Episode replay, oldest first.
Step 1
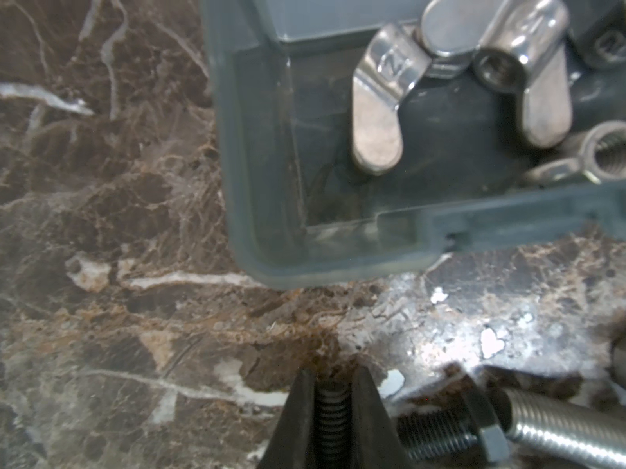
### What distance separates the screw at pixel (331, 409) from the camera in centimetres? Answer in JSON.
{"value_cm": 8}

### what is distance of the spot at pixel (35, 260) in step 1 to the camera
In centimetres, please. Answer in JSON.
{"value_cm": 11}

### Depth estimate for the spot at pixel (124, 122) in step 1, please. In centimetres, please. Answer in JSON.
{"value_cm": 10}

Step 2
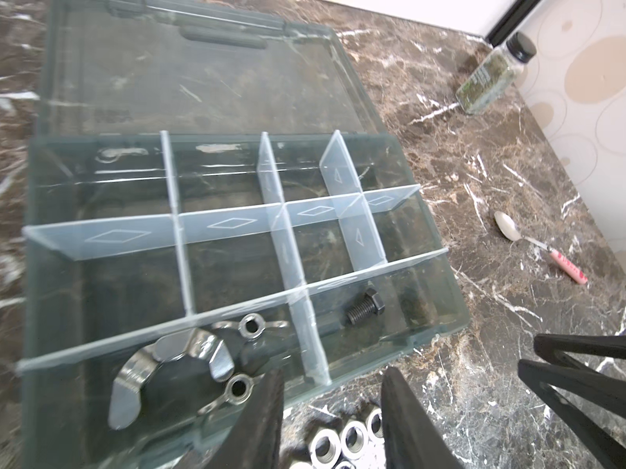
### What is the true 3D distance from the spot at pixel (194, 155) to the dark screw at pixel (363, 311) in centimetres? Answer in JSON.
{"value_cm": 19}

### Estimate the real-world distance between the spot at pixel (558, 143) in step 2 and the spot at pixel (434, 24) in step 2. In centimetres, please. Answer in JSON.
{"value_cm": 36}

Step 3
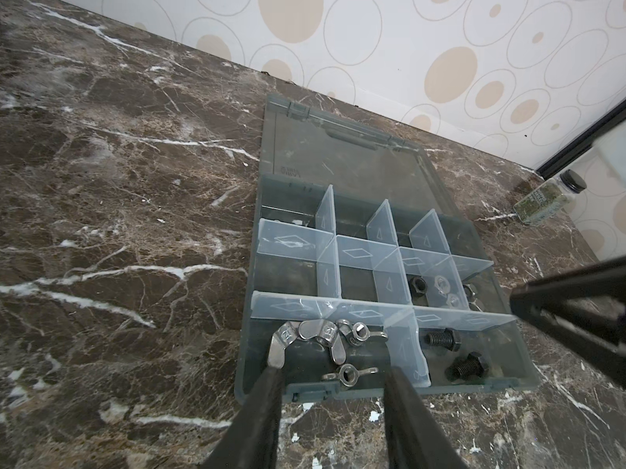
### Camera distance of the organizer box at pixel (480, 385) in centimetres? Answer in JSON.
{"value_cm": 23}

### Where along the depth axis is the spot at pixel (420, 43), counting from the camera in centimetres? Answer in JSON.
{"value_cm": 48}

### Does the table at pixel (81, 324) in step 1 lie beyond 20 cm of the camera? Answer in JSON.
{"value": false}

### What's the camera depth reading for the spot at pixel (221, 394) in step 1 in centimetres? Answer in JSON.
{"value_cm": 10}

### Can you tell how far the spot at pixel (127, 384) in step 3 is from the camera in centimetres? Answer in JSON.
{"value_cm": 20}

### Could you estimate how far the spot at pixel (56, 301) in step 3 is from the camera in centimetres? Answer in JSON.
{"value_cm": 21}

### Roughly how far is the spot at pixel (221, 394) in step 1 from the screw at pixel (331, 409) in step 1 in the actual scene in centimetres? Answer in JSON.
{"value_cm": 5}

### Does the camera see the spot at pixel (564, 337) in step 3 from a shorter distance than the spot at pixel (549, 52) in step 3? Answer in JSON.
{"value": true}

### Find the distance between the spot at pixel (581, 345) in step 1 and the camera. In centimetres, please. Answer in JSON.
{"value_cm": 9}

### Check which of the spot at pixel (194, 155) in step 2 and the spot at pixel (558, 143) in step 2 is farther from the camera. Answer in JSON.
{"value": "spot at pixel (558, 143) in step 2"}

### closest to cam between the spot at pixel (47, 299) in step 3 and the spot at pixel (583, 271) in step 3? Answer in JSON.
{"value": "spot at pixel (583, 271) in step 3"}

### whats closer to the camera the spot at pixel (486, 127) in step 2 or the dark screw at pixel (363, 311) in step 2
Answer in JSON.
{"value": "dark screw at pixel (363, 311) in step 2"}

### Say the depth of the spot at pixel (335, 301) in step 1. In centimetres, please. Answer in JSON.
{"value_cm": 10}

